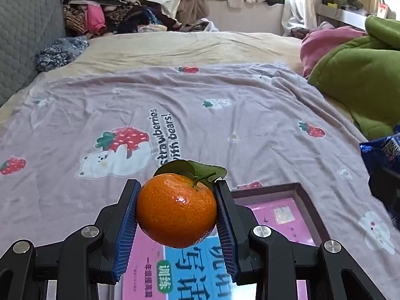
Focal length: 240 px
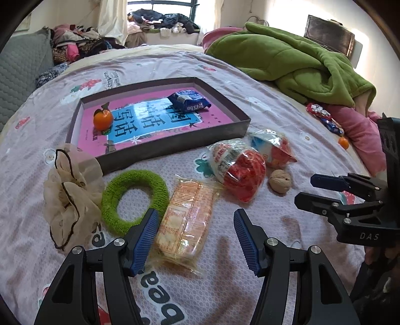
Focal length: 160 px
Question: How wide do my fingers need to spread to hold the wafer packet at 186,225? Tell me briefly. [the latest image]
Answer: Close to 39 mm.

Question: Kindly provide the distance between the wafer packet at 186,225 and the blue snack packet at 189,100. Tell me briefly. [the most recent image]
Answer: About 228 mm apart.

